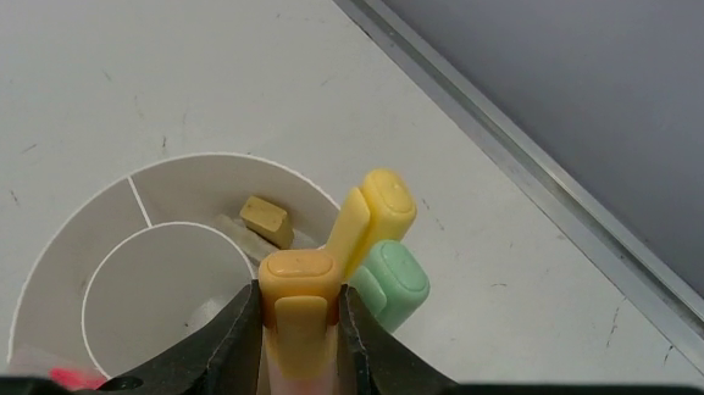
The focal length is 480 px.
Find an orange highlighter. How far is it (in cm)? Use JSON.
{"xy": [300, 281], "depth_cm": 13.1}
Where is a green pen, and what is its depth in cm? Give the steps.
Pixel: (389, 281)
Edge pixels: (365, 258), (415, 308)
Size in the image = sqrt((415 - 365)^2 + (308 - 258)^2) = 71 px
Real size: about 2.2 cm
Depth = focal length * real size / size in the image = 480 * 2.2 / 71 = 14.9 cm
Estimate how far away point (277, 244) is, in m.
0.238
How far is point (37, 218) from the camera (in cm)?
31.4
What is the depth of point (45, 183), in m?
0.323
